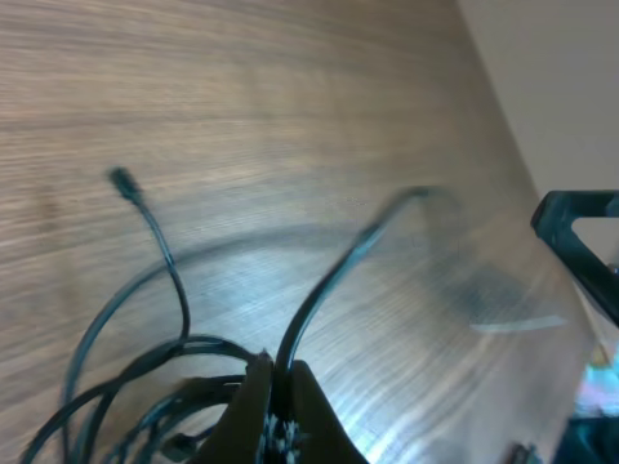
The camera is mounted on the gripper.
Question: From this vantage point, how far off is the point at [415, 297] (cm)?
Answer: 41.7

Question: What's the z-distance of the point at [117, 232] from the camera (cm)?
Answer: 23.4

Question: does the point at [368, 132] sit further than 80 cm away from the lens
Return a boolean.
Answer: False

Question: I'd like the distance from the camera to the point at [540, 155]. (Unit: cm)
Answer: 75.7

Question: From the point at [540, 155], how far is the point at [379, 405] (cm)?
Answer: 60.9

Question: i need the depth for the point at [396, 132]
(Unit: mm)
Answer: 485

